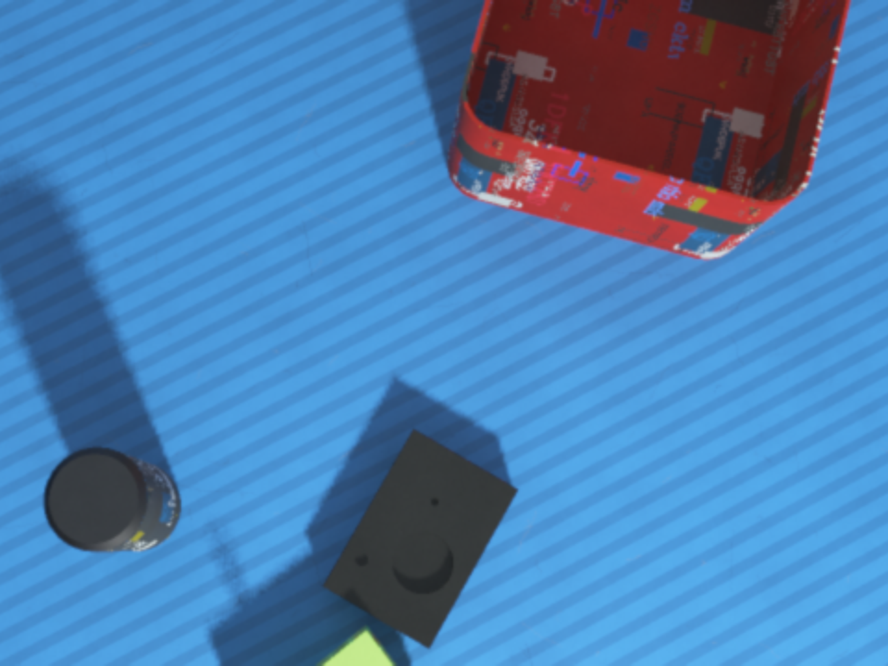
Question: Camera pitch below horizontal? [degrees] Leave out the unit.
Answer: 80

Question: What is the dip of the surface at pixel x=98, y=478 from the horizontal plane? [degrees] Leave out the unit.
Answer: 0

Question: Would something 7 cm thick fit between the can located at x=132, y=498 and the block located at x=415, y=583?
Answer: Yes.

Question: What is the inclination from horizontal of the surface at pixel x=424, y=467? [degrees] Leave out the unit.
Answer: 0

